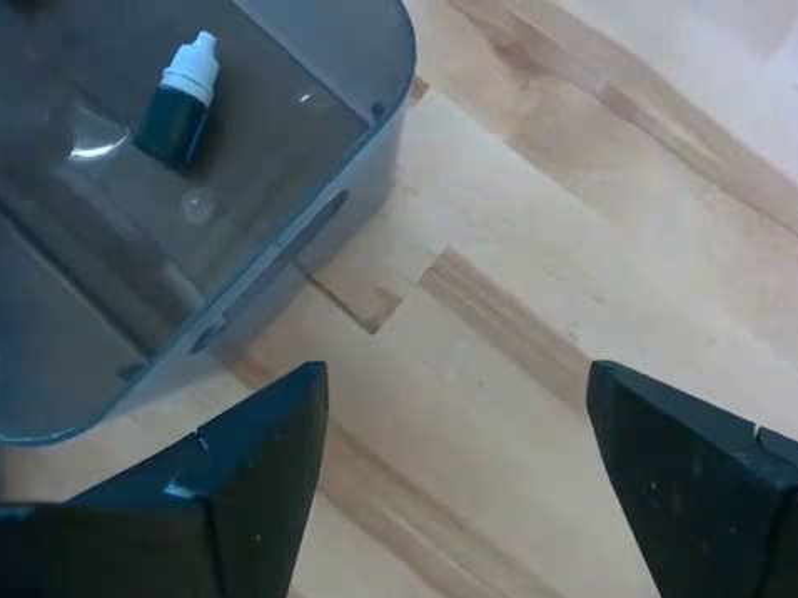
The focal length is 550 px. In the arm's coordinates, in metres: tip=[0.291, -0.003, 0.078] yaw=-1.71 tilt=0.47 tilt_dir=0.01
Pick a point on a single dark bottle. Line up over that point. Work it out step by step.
Single dark bottle: pixel (181, 104)
Where the gripper would land: (468, 377)
Offset right in the image: about -0.101 m
Offset up in the image: about 0.096 m
Image right, in the arm's axes = (cos(yaw), sin(yaw)) = (cos(-1.71), sin(-1.71)) = (-0.139, -0.990)
Image up, in the arm's axes = (-sin(yaw), cos(yaw)) = (0.990, -0.139)
Move = offset right * image right + offset up * image up = -0.101 * (-0.139, -0.990) + 0.096 * (0.990, -0.139) = (0.109, 0.087) m
Target = tip + move = (0.291, -0.003) + (0.109, 0.087) = (0.400, 0.084) m
Length of the move = sqrt(0.109^2 + 0.087^2) = 0.139 m
Lined up already (within 0.02 m)? 0.139 >= 0.02, so no
